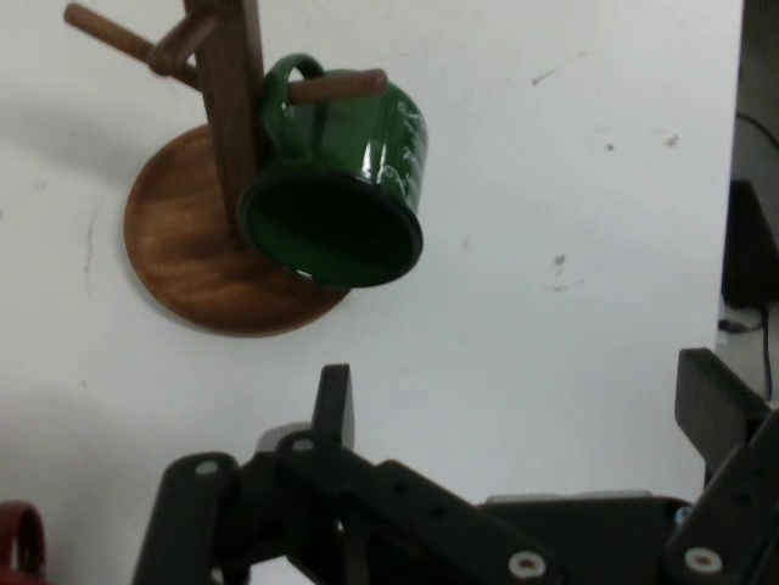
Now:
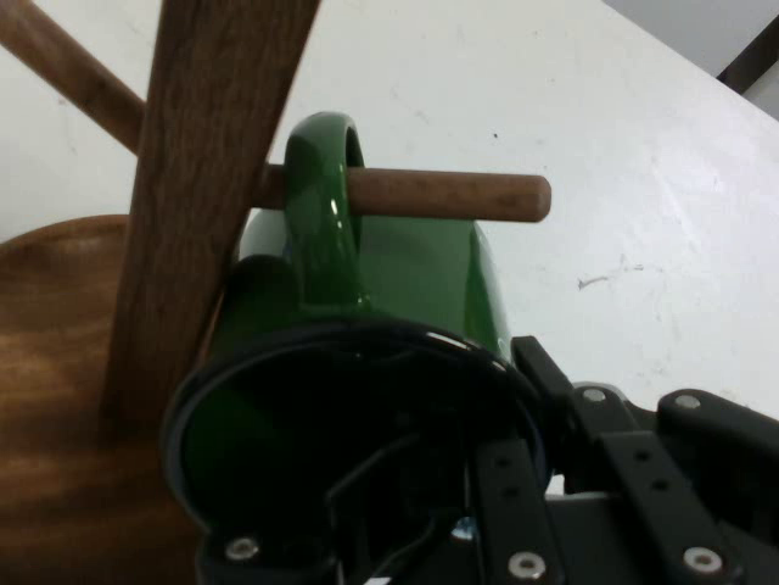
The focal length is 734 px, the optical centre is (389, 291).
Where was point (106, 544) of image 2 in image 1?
[249, 295]
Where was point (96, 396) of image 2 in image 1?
[223, 223]
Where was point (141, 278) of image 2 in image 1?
[221, 148]
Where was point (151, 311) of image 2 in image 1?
[232, 164]
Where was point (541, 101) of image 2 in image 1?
out of view
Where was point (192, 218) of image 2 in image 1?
[233, 111]
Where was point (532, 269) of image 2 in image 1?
[493, 80]
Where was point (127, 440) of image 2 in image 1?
[245, 243]
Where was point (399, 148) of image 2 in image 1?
[379, 15]
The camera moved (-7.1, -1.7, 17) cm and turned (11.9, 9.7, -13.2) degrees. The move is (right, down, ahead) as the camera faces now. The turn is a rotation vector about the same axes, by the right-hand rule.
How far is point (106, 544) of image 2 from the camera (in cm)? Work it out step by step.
Same point in image 1: (249, 295)
Lens distortion: small
Without the rotation = (249, 295) rotated by (-11.9, -9.7, 13.2) degrees = (96, 403)
Disparity in y = 403 - 544 = -141 px
Pixels from centre = 403 - 291 = 112 px
Depth = (focal length * move down - pixels from centre * move ahead) / disparity = (734 * (-1.7) - 112 * 17) / (-141) = (-1247.8 - 1904) / (-141) = -3151.8 / (-141) = 22.4 cm
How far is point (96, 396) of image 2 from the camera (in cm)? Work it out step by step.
Same point in image 1: (223, 223)
Lens distortion: small
Without the rotation = (223, 223) rotated by (-11.9, -9.7, 13.2) degrees = (91, 323)
Disparity in y = 323 - 396 = -73 px
Pixels from centre = 323 - 291 = 32 px
Depth = (focal length * move down - pixels from centre * move ahead) / disparity = (734 * (-1.7) - 32 * 17) / (-73) = (-1247.8 - 544) / (-73) = -1791.8 / (-73) = 24.5 cm
